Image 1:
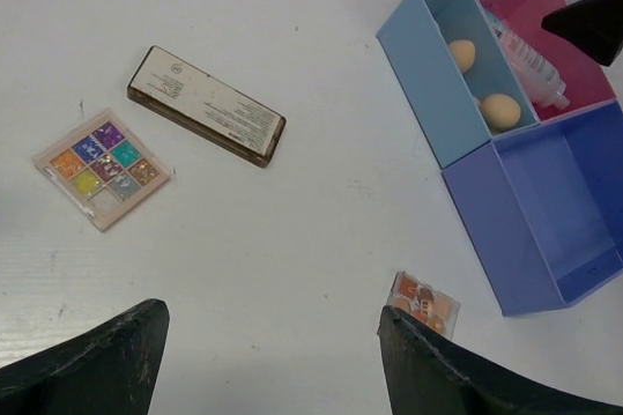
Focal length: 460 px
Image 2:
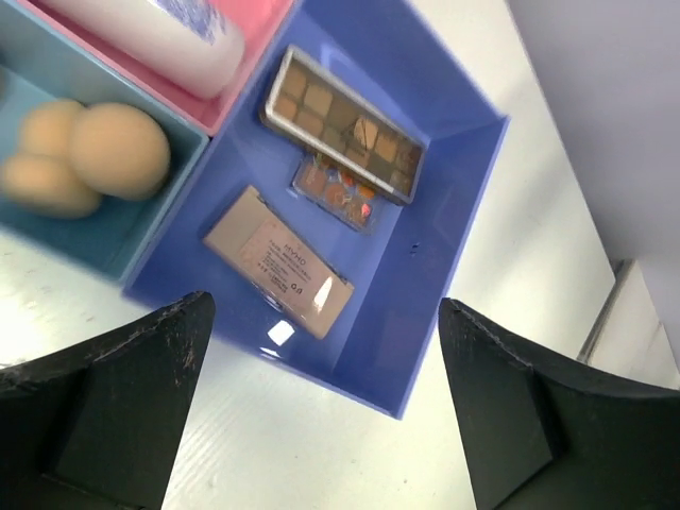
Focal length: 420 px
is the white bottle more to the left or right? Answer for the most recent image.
Left
